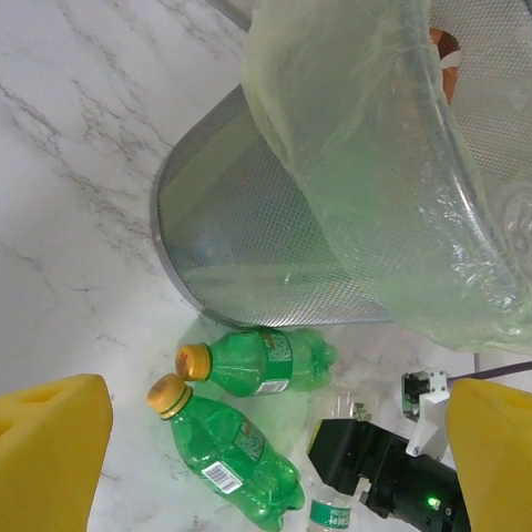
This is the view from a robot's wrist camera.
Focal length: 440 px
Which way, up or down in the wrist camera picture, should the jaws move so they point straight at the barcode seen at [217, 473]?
down
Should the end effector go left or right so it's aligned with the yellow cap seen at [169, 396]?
left
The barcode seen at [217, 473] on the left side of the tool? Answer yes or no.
yes
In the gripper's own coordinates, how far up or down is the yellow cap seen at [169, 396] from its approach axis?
down by 17.3 cm
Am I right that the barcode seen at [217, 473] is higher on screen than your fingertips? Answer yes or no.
no
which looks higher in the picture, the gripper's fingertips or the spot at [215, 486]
the gripper's fingertips
